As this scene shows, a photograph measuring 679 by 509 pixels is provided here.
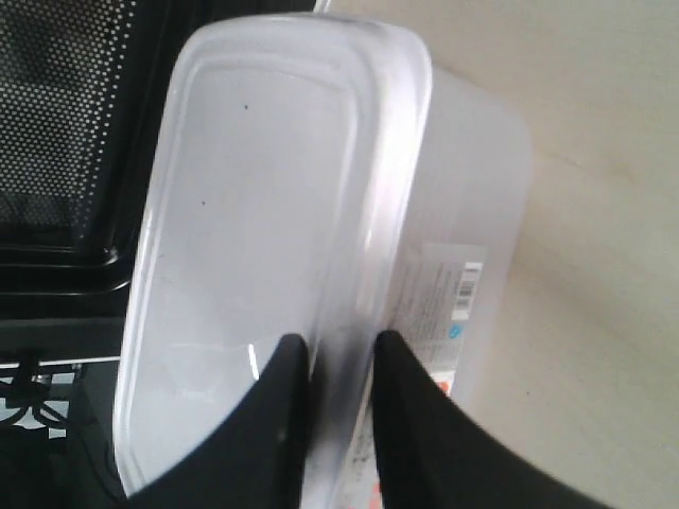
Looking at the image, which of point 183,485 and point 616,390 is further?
point 616,390

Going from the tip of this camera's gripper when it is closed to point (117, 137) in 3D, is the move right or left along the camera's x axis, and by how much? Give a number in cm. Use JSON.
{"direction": "left", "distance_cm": 9.6}

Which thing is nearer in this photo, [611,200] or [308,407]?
[308,407]

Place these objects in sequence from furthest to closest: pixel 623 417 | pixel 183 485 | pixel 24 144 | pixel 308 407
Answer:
pixel 24 144 > pixel 623 417 > pixel 308 407 > pixel 183 485

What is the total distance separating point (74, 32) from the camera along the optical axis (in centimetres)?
20.6

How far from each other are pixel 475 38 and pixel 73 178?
0.582ft

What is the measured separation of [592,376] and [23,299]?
21.8 cm

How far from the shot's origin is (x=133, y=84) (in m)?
0.221

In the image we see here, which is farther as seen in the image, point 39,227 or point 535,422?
point 39,227

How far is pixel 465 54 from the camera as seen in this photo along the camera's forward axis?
0.590 ft

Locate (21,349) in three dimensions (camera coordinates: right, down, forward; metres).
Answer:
(-0.138, 0.052, 0.231)

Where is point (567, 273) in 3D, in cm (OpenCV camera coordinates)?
(6.3, 1.2, 14.6)

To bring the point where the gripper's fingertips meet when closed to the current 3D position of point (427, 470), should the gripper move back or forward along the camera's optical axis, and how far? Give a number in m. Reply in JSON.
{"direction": "back", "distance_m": 0.054}

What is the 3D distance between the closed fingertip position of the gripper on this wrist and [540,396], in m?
0.066

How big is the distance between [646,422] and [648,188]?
5.7cm

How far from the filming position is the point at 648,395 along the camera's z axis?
12.8cm

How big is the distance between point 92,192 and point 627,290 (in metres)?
0.214

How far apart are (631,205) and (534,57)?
2.13 inches

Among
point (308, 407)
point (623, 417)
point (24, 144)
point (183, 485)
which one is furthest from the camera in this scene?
point (24, 144)

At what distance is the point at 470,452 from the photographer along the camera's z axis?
7.1 cm

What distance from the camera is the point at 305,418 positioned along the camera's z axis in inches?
3.78

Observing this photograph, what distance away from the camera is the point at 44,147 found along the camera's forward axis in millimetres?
221

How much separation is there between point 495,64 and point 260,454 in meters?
0.144

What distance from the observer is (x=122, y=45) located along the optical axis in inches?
8.41

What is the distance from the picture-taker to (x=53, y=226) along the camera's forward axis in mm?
237

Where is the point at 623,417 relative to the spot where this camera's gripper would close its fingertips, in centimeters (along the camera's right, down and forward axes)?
(7.2, 1.5, 1.2)

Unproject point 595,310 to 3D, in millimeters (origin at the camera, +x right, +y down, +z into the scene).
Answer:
(68, 21, 139)
